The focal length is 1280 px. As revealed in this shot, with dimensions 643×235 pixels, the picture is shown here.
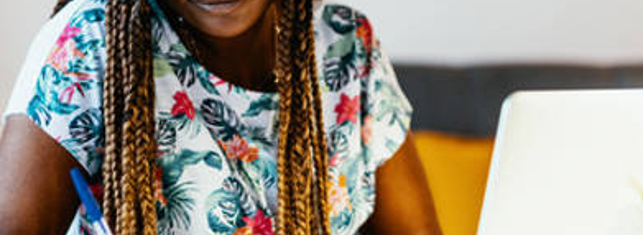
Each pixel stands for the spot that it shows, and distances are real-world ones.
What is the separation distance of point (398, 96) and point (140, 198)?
14.7 inches

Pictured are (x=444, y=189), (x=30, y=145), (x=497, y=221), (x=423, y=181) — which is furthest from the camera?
(x=444, y=189)

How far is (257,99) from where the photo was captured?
4.58ft

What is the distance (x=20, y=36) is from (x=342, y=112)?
1.41m

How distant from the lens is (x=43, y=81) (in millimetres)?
1276

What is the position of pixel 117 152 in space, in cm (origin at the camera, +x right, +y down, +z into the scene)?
(-20, 3, 128)

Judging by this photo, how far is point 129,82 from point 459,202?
44.3 inches

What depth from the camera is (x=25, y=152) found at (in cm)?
125

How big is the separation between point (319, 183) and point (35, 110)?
0.32m

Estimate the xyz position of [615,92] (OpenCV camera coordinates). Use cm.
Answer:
(21, -2, 89)

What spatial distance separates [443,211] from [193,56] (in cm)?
102

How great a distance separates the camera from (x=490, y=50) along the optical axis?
2.78 meters

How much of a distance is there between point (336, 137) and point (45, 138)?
1.12ft

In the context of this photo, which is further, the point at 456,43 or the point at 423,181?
the point at 456,43

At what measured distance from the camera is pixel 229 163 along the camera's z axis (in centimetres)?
137

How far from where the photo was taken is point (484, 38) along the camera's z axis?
278 centimetres

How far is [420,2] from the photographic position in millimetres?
2760

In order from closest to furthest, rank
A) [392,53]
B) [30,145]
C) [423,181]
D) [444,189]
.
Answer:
[30,145], [423,181], [444,189], [392,53]

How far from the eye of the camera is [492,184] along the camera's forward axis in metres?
0.85

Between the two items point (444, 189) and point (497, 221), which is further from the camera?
point (444, 189)

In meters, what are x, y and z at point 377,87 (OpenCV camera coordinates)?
(0.07, -0.03, 1.49)

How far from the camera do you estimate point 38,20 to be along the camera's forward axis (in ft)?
8.87
